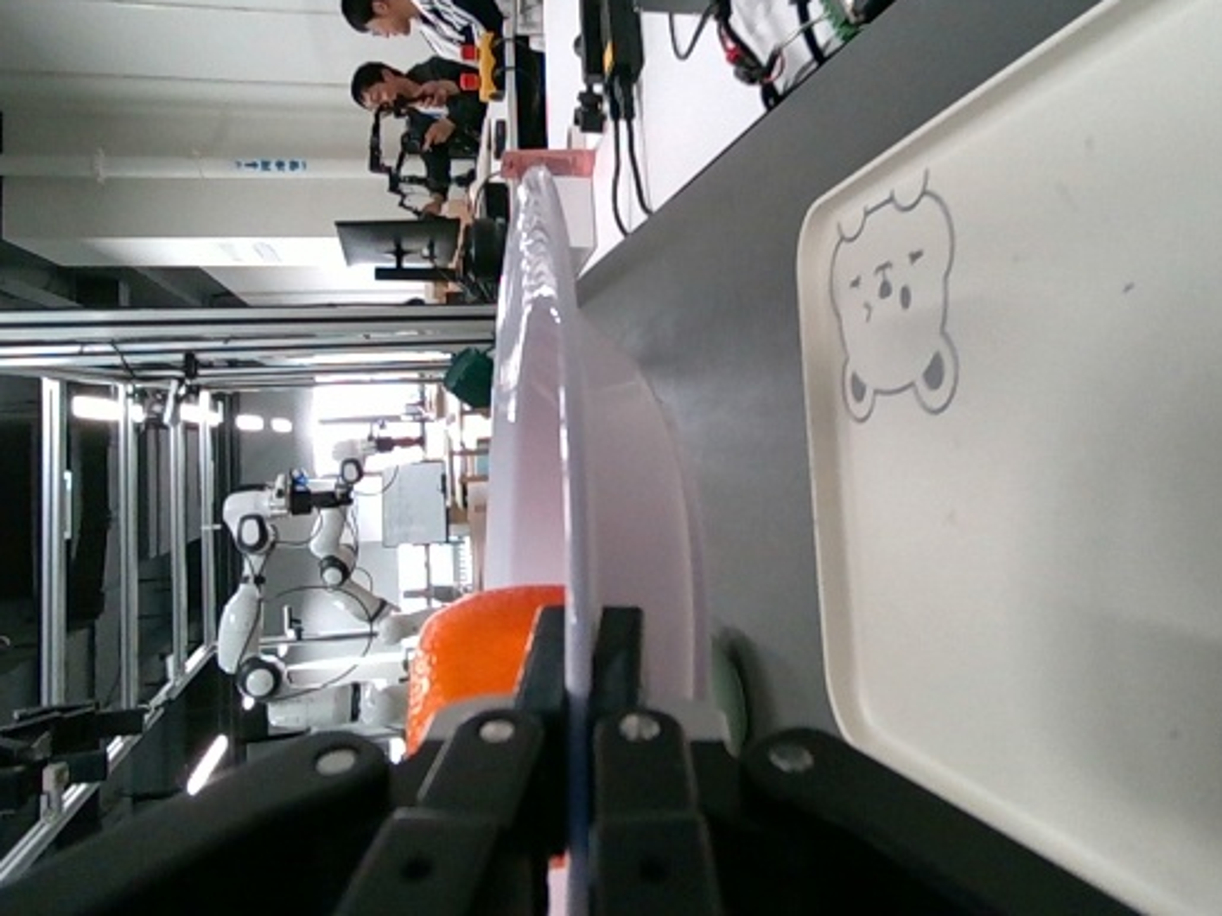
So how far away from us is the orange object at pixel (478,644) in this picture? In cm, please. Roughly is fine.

18 centimeters.

